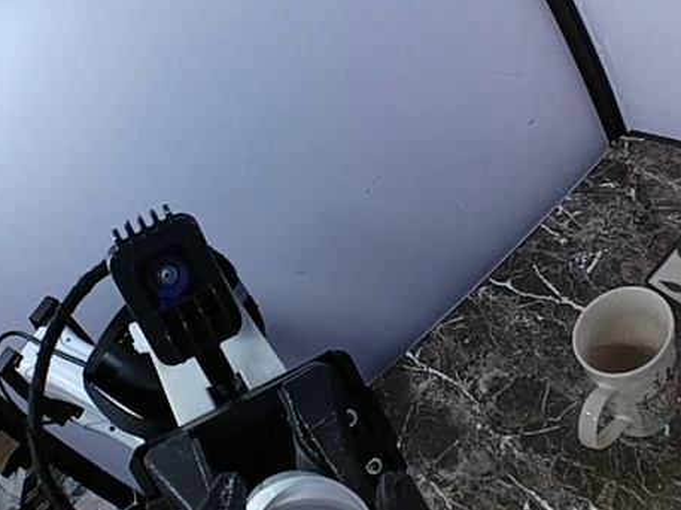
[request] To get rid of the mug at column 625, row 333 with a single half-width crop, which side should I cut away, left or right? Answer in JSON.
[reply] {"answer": "right"}
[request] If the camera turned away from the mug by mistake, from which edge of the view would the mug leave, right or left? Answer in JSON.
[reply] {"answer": "right"}
